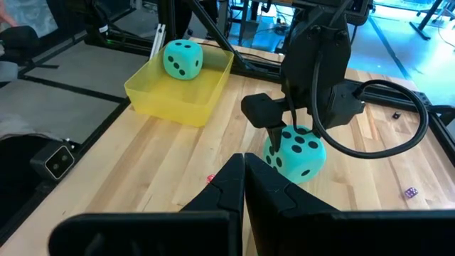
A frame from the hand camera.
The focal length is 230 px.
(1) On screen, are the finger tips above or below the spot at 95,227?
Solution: above
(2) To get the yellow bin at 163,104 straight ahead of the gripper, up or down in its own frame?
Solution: down
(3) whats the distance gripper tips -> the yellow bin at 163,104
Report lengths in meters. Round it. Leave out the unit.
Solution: 0.40
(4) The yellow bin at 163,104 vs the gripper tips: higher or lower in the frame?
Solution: higher
